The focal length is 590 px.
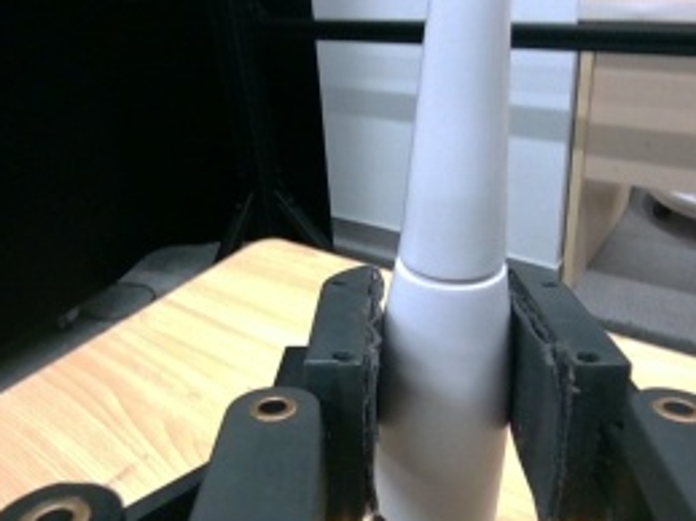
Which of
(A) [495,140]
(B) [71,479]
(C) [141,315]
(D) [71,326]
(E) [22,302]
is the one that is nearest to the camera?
(A) [495,140]

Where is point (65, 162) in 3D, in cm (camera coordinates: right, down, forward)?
(-61.8, -21.5, 133.7)

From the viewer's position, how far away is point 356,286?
0.328ft

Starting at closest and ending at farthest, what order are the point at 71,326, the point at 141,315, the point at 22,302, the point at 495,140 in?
the point at 495,140 → the point at 141,315 → the point at 22,302 → the point at 71,326

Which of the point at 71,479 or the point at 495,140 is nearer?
the point at 495,140

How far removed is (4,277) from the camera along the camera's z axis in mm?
1290

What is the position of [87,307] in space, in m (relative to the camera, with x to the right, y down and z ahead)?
(-0.689, 0.127, 1.600)

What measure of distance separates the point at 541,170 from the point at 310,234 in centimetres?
59.3

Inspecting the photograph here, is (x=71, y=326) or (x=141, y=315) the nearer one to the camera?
(x=141, y=315)

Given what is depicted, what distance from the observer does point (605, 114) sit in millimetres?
1212

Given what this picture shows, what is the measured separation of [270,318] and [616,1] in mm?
989

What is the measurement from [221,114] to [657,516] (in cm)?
167.6

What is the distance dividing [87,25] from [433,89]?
1.433 metres

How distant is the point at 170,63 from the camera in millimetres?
1484

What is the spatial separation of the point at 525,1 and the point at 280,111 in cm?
61.0

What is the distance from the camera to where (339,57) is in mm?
1547

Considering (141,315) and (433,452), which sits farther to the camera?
(141,315)

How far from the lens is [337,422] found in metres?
0.076

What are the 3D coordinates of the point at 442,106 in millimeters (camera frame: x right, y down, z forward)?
(13, -21, 78)

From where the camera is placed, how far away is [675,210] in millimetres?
1611

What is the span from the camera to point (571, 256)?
1.388 meters

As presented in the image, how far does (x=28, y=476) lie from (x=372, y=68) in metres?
1.324

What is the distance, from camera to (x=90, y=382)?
444 millimetres
